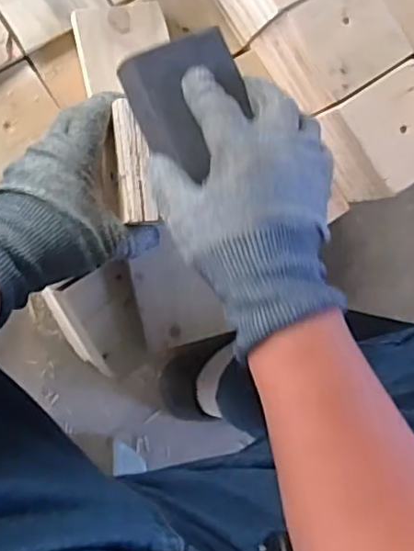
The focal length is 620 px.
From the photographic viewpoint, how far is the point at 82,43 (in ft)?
1.67

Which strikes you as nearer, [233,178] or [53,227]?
[233,178]

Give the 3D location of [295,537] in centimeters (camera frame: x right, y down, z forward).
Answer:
(4.7, 14.3, 37.8)

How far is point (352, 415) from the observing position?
1.164ft

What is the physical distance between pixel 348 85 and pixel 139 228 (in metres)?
0.22

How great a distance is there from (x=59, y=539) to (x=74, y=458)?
0.275 ft

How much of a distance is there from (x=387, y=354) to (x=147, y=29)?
1.128ft

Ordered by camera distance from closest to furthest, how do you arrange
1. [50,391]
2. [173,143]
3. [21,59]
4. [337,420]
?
[337,420] < [173,143] < [21,59] < [50,391]

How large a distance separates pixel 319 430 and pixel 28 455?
18.4 centimetres

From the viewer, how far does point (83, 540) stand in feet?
1.16

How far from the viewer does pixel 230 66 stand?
16.63 inches

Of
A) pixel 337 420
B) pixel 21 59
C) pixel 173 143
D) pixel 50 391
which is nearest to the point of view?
pixel 337 420

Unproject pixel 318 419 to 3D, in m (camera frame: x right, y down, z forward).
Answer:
(0.058, 0.074, 0.354)

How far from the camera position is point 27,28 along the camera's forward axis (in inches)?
19.85

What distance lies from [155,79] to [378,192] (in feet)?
0.79

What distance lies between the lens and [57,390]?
2.670ft

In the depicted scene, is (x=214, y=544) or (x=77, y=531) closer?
(x=77, y=531)

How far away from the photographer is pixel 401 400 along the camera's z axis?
504mm

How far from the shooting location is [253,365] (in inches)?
14.82

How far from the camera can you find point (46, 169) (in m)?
0.41

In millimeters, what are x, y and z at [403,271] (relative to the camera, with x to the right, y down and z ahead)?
(294, -12, 978)

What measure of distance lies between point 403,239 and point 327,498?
2.252 ft

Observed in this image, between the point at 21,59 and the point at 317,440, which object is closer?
the point at 317,440
